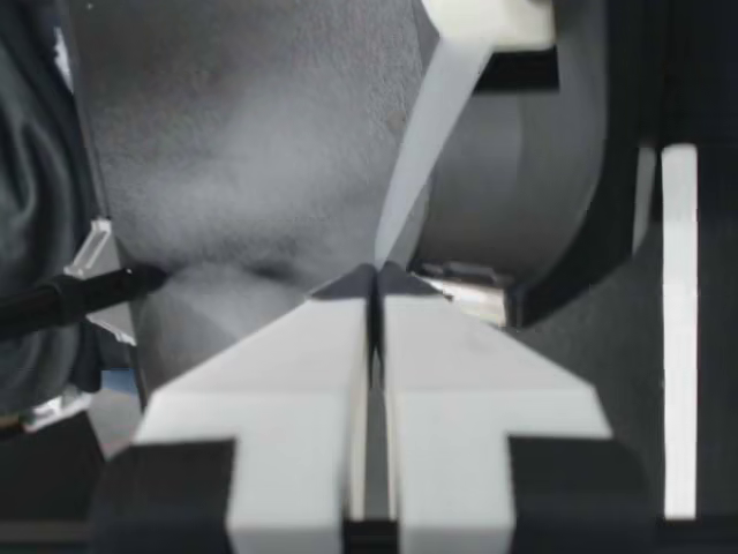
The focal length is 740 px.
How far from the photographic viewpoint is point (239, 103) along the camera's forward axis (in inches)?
12.27

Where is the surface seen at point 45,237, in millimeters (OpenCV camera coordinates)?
(-300, -48, 689)

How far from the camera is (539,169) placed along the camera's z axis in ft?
0.588

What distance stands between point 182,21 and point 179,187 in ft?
0.254

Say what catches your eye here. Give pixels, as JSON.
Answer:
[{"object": "tape", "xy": [418, 156]}]

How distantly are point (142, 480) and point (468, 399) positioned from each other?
2.9 cm

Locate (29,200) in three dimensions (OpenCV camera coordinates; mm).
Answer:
(-309, -81, 675)

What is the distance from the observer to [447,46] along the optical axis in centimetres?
17.7

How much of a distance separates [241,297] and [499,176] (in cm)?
19.0

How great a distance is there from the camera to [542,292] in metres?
0.173

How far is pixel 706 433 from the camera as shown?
0.215 metres

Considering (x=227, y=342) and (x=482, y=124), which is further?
(x=227, y=342)

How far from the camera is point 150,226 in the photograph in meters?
0.384

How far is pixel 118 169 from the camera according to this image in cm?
38.9

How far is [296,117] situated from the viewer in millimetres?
291

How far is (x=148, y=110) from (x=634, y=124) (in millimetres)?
253

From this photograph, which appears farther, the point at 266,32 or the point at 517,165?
the point at 266,32

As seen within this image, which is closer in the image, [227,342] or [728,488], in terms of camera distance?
[728,488]
